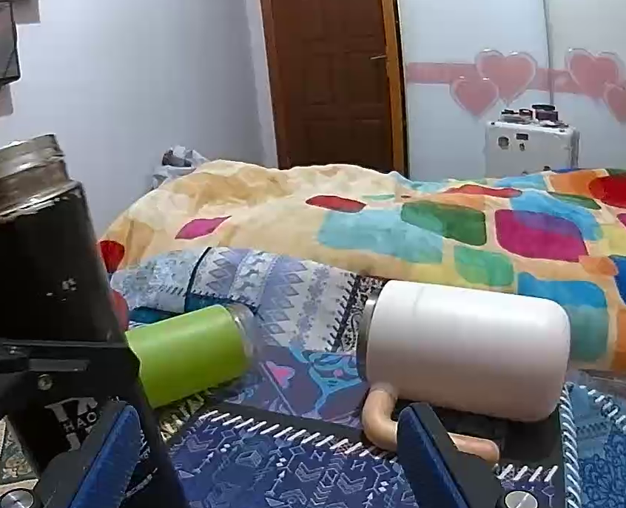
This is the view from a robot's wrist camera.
point x=1, y=129 camera depth	47.1 in
range to point x=311, y=421	11.9 in
farther of point x=15, y=324 and point x=592, y=4	point x=592, y=4
camera-to-point x=543, y=136 distance	60.0 in
distance point x=543, y=136 to point x=311, y=421	63.0 in
point x=52, y=45 distance from viewpoint	53.1 in
